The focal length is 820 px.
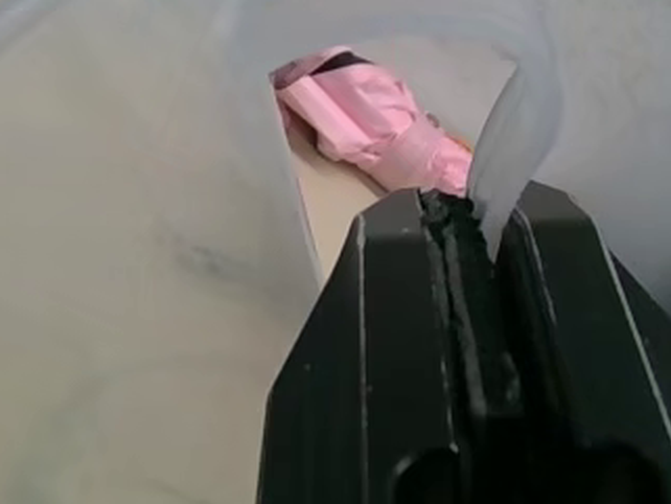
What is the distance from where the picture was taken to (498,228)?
0.240ft

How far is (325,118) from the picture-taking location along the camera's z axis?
444 mm

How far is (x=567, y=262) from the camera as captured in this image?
6.7 centimetres

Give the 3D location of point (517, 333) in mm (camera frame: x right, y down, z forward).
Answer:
(15, 7, 65)

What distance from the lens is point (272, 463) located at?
0.063 meters

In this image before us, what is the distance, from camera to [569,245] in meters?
0.068

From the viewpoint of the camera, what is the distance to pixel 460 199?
0.079 metres

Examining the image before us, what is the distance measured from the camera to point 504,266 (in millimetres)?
69

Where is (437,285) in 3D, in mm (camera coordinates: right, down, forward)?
(8, 3, 67)

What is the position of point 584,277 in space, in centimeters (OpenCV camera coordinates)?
(2.0, 0.2, 6.6)

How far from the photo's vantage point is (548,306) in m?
0.064

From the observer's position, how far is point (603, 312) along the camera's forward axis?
0.063m
